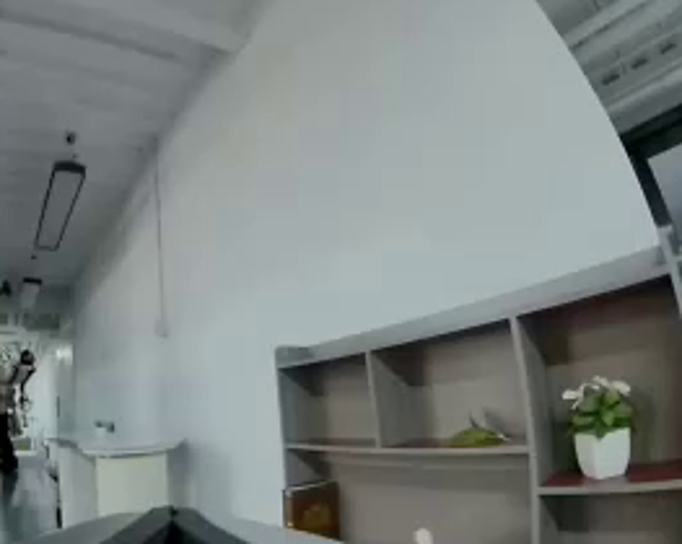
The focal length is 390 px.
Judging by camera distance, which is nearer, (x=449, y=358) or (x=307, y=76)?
(x=449, y=358)

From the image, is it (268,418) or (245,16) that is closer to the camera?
(268,418)

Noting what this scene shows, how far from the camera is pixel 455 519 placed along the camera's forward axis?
0.790 metres

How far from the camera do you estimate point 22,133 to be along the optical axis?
175.0cm

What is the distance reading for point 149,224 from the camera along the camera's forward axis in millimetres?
2235

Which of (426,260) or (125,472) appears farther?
(125,472)

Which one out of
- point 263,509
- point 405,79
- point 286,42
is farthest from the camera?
point 286,42

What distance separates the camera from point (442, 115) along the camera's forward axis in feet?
3.162

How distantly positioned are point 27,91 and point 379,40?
5.809 feet

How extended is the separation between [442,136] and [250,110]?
887mm

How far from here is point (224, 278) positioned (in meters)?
1.550

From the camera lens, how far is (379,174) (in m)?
1.075

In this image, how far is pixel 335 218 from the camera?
1.166 meters

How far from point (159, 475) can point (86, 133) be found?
78.98 inches

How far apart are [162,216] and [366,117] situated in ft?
4.778

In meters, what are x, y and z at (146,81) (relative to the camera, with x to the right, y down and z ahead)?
(-0.946, -1.060, 1.834)

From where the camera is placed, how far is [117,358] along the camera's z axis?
96.01 inches

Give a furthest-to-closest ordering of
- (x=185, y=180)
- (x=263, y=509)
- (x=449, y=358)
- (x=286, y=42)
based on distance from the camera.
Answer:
(x=185, y=180) > (x=286, y=42) > (x=263, y=509) > (x=449, y=358)

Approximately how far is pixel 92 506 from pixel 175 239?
1.376 meters

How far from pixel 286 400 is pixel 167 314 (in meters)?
1.158

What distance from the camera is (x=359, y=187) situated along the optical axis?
1.118 m

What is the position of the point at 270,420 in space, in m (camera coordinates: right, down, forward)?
(-0.209, 0.493, 1.242)

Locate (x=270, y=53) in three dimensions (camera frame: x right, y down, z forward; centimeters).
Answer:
(-21.8, -86.3, 147.1)
